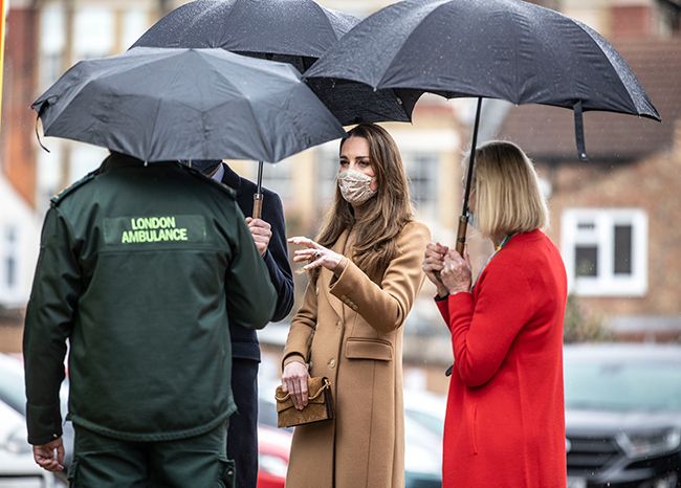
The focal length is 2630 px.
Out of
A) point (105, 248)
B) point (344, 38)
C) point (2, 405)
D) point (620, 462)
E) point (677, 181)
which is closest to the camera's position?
point (105, 248)

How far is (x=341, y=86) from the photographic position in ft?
36.3

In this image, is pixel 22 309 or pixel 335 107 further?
pixel 22 309

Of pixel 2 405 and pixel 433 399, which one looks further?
pixel 433 399

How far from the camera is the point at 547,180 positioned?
49.1 meters

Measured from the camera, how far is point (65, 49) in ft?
187

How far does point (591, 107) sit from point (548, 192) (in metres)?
39.6

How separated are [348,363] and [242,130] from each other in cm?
186

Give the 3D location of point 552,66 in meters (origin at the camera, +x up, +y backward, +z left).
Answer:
(0.60, -8.95, -0.72)

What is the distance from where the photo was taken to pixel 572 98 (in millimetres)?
8937

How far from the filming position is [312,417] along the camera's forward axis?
9.77 m

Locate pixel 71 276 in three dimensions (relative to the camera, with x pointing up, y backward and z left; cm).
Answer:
(-10, -802, 82)

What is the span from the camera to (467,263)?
9.41 m

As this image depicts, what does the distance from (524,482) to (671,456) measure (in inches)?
552

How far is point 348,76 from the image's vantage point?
29.5ft

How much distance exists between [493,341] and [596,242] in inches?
1619

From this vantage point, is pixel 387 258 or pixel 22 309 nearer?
pixel 387 258

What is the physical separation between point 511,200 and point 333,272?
978mm

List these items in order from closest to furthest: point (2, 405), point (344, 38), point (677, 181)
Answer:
point (344, 38) < point (2, 405) < point (677, 181)

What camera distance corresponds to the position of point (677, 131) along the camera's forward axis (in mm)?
48344

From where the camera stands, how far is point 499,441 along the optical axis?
877cm

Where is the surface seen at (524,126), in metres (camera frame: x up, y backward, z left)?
(2.20, -49.09, -3.43)

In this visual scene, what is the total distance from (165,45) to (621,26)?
42.6m
